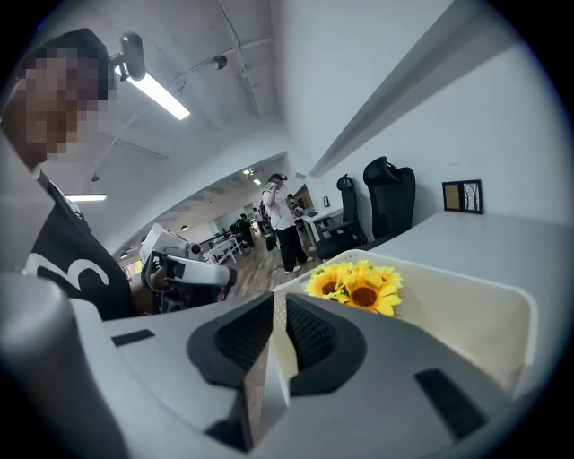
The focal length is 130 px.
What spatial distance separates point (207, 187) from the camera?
267.5cm

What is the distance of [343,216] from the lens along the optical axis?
1558 mm

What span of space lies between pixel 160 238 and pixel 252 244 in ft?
15.175

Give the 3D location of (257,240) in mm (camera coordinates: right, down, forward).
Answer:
(-834, 482, 4814)

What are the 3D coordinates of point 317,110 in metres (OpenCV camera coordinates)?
(0.361, -1.168, 1.081)

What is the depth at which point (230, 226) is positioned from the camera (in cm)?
452.4

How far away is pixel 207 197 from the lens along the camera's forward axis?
4.344m

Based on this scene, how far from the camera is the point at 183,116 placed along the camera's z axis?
1298mm

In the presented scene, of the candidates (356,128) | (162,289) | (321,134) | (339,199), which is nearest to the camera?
(162,289)

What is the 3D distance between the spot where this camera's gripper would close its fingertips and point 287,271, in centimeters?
223.7

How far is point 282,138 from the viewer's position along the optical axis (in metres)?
2.439

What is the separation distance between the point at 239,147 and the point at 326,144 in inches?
75.17

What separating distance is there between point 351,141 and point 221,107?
2330 millimetres

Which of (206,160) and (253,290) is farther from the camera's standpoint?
(206,160)

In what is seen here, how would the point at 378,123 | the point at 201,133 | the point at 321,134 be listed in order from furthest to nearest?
the point at 201,133, the point at 321,134, the point at 378,123

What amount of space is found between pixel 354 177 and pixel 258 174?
3.602m

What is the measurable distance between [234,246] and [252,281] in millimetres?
2363

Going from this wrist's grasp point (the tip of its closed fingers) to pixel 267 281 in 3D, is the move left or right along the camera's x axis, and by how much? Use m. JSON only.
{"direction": "left", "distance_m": 0.218}

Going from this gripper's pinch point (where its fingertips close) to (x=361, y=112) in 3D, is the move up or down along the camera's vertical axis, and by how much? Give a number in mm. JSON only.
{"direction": "up", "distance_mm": 806}

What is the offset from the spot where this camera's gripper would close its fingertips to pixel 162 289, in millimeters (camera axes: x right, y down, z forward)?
(-157, 33, 36)

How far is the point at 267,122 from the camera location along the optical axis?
2.372 meters

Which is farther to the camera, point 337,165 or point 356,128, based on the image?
point 337,165

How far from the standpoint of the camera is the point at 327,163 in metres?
1.766

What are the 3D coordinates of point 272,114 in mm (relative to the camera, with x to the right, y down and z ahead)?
(-182, -2367, 2341)

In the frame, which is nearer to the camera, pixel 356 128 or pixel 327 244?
pixel 356 128

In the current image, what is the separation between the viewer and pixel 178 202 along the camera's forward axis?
2.622 meters

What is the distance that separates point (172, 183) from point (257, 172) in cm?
257.0
